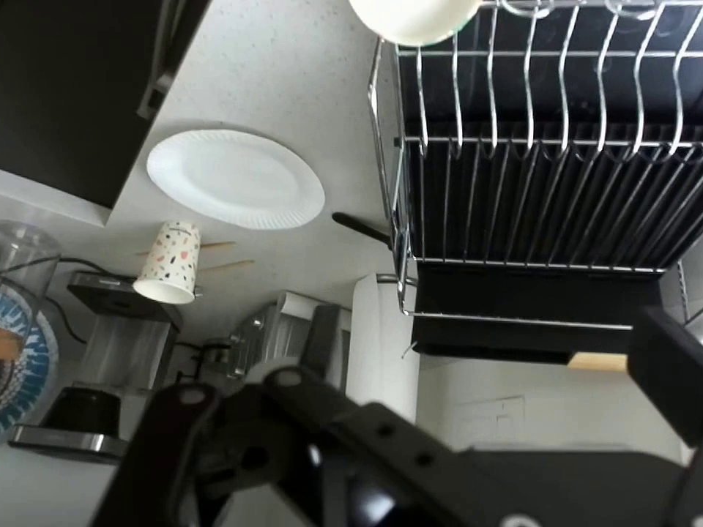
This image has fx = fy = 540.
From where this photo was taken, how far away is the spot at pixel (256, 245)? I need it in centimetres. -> Approximately 89.3cm.
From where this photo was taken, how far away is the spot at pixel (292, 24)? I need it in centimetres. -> Approximately 48.0cm.
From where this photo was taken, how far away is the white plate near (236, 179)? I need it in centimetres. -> Approximately 72.4cm.
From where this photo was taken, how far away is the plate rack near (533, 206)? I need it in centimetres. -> Approximately 53.3cm.
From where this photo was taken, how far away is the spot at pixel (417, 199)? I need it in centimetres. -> Approximately 54.8cm.
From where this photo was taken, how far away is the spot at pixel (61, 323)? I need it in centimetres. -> Approximately 127.6cm.
